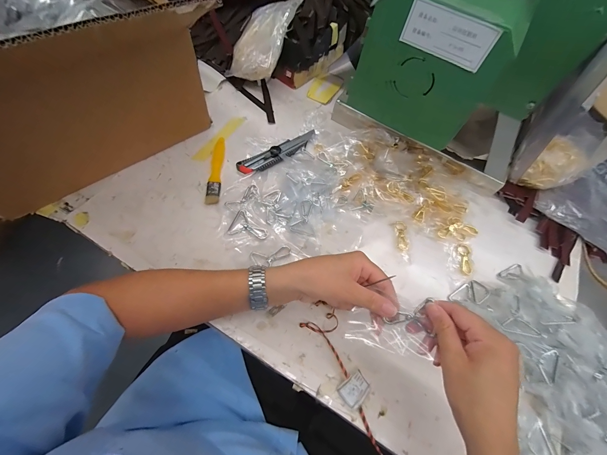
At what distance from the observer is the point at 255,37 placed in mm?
570

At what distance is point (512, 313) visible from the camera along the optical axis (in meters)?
0.39

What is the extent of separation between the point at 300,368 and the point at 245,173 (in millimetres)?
338

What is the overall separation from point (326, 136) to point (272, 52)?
193 mm

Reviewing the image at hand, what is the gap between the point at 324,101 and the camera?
2.038ft

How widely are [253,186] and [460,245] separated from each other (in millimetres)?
389

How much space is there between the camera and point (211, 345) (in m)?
0.43

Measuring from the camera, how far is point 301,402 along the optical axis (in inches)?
16.76

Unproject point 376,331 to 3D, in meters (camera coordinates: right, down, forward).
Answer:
(0.093, 0.134, 0.348)

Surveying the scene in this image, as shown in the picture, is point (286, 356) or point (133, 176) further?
point (133, 176)

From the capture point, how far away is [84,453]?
0.673 feet

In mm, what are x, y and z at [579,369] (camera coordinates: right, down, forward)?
(353, 181, 346)

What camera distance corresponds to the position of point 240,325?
0.39 metres

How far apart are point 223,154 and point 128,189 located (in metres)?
0.17

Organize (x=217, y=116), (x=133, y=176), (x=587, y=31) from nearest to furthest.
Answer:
1. (x=587, y=31)
2. (x=133, y=176)
3. (x=217, y=116)

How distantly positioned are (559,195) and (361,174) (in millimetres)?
391

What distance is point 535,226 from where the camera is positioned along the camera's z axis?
52.4 cm

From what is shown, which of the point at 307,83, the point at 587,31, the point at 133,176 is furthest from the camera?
the point at 307,83

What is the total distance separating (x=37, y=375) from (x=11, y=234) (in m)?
1.24

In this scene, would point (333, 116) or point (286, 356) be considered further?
point (333, 116)

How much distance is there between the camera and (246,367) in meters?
0.43

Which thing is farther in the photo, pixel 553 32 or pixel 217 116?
pixel 217 116

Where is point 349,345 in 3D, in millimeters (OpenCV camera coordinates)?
(68, 174, 399)
